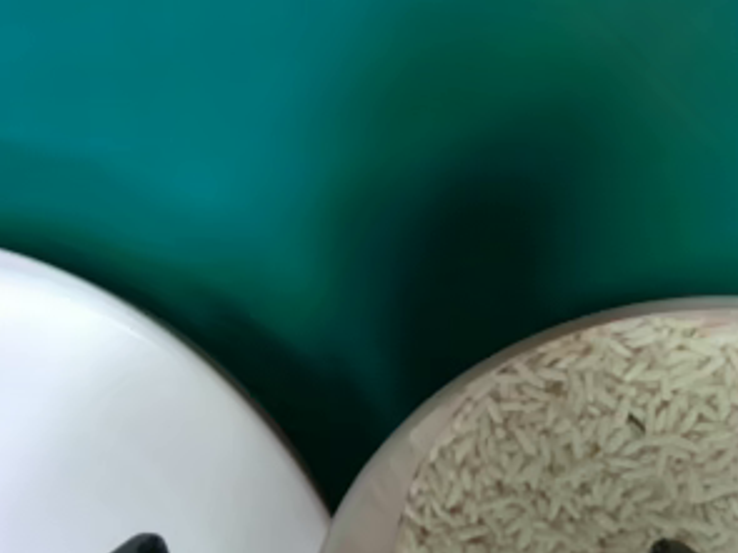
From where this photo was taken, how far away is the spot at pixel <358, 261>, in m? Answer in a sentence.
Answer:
In this image, the depth of the spot at pixel <358, 261> is roughly 0.164 metres.
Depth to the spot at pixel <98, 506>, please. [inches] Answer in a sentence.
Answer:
The depth of the spot at pixel <98, 506> is 7.1 inches.
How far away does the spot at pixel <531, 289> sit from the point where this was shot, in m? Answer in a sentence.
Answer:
The camera is separated from the spot at pixel <531, 289> by 0.158 metres.
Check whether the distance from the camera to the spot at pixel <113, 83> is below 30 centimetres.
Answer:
Yes.
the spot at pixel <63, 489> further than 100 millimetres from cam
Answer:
Yes.
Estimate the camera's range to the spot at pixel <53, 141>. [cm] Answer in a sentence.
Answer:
From the lens, the spot at pixel <53, 141> is about 17.3 centimetres away.
